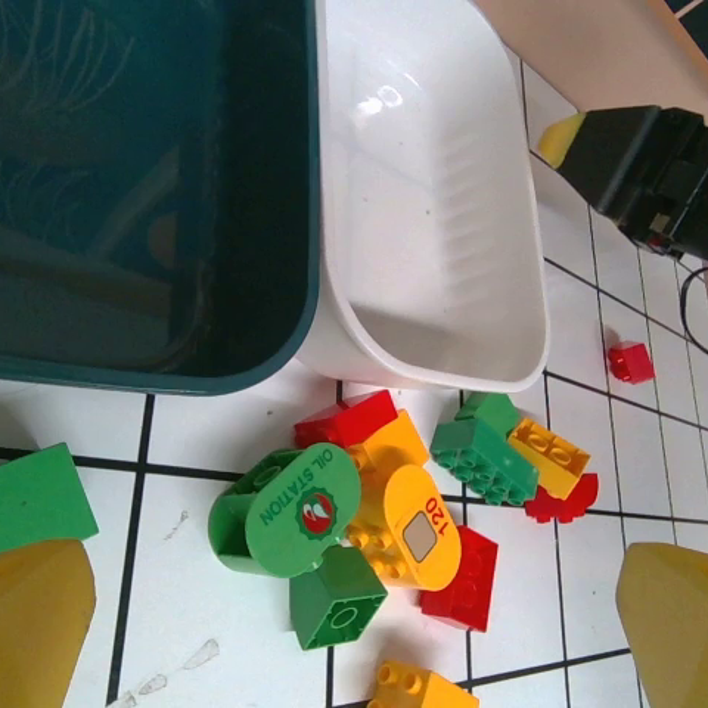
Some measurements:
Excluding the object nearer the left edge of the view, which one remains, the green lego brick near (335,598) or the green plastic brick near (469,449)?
The green plastic brick
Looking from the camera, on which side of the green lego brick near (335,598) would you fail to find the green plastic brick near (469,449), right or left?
Left
